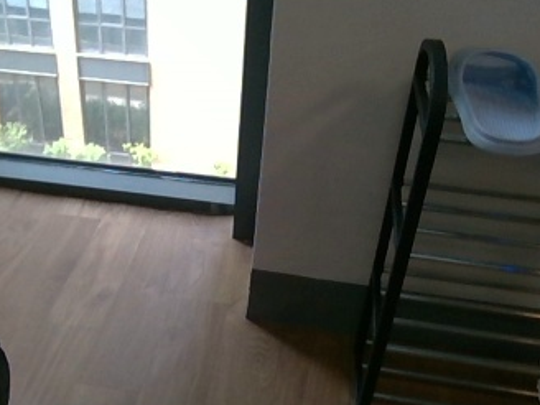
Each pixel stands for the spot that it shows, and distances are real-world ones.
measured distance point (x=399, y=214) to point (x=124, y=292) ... 0.543 m
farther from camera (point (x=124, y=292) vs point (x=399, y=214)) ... Point (x=124, y=292)
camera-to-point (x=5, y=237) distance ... 1.236 m
